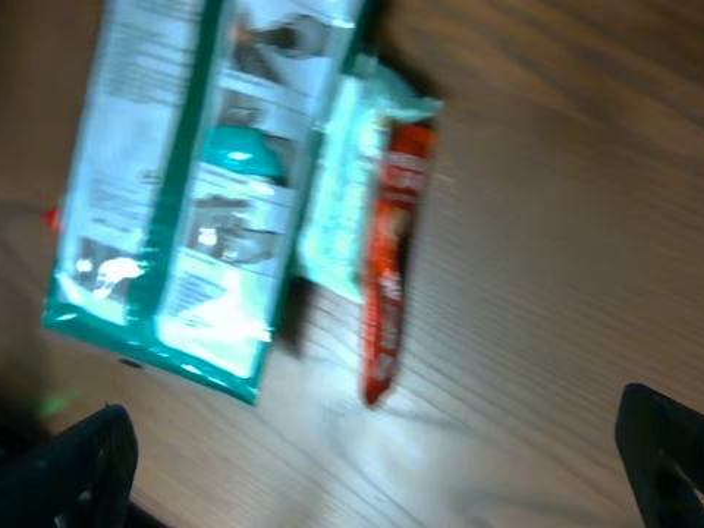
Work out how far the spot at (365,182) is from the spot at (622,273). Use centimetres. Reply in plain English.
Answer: The real-world distance between the spot at (365,182) and the spot at (622,273) is approximately 13.8 cm.
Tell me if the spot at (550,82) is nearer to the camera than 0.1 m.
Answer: no
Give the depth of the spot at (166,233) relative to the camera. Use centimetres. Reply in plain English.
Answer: The distance between the lens and the spot at (166,233) is 26.1 cm.
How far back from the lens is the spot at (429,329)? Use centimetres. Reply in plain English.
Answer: Along the camera's viewing axis, the spot at (429,329) is 27.6 cm out.
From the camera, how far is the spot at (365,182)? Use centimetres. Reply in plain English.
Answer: The range from the camera to the spot at (365,182) is 23.8 cm.
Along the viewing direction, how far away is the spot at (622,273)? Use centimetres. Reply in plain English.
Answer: The estimated depth of the spot at (622,273) from the camera is 23.7 cm.
